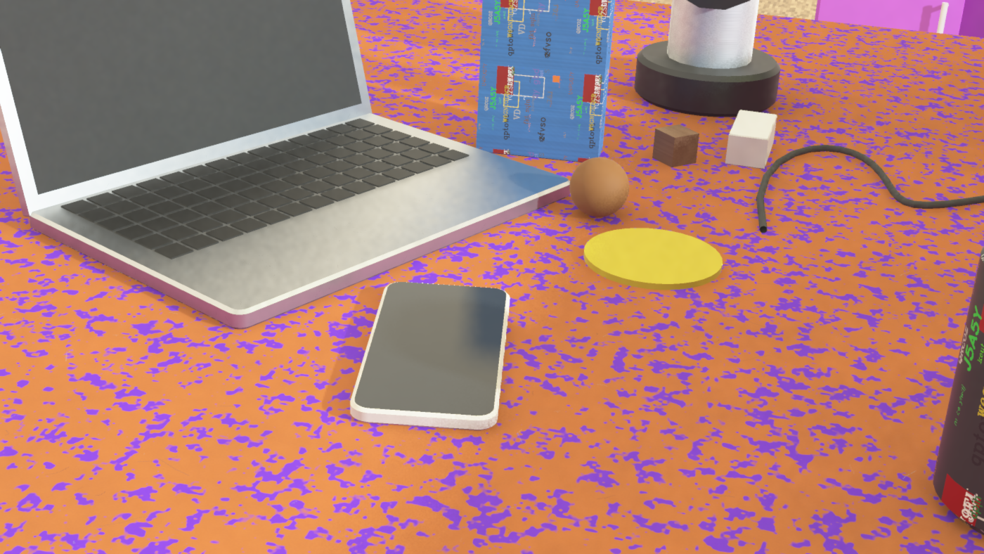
Are the camera and the laptop located at (232,151) separated by more than 40 centimetres? Return a boolean. -> True
Find the distance between the spot at pixel (374,106) and the camera. Give it in centimetres. Say it as you would aloud. -> One hundred twelve centimetres
Can you measure the laptop located at (232,151) to the ball located at (599,187)? Give it in centimetres. Say it as you would aloud. -> Twenty-six centimetres
